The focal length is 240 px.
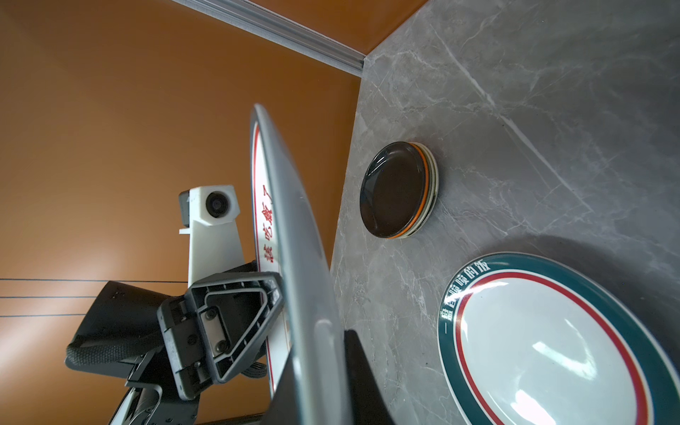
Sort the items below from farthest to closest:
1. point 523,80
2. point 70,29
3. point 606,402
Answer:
point 70,29
point 523,80
point 606,402

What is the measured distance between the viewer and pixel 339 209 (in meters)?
0.708

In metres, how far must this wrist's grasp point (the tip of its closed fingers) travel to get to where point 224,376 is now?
0.102

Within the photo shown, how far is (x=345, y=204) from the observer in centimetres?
63.2

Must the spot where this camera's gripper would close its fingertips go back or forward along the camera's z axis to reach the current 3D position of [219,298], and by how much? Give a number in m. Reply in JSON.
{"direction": "forward", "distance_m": 0.074}

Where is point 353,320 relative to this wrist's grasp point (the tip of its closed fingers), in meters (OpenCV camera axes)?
(0.048, 0.183, 0.425)

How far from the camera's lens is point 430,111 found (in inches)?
15.31

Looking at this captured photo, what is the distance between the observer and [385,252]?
447 millimetres

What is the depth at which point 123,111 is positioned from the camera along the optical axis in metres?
0.517

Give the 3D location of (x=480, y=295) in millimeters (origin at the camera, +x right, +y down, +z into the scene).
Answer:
(161, 91, 259)

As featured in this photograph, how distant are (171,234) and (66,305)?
9.42 inches

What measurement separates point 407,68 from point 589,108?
313 millimetres

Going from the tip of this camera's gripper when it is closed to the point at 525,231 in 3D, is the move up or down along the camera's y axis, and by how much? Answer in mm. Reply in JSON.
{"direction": "up", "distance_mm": 26}

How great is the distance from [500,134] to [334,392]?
1.044ft

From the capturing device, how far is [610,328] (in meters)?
0.172

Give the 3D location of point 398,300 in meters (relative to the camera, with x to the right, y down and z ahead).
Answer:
(0.112, 0.148, 0.401)

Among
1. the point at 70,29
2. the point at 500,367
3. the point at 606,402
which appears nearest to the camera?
the point at 606,402

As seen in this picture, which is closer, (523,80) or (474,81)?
(523,80)

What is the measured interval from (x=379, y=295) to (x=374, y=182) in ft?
0.654

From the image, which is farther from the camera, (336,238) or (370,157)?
(336,238)

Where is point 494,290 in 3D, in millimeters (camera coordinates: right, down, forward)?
(169, 82, 247)

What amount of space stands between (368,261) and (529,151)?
12.81 inches

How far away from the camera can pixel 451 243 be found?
1.051 ft

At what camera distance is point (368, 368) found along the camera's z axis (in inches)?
2.87

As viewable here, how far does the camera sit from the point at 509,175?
264 millimetres
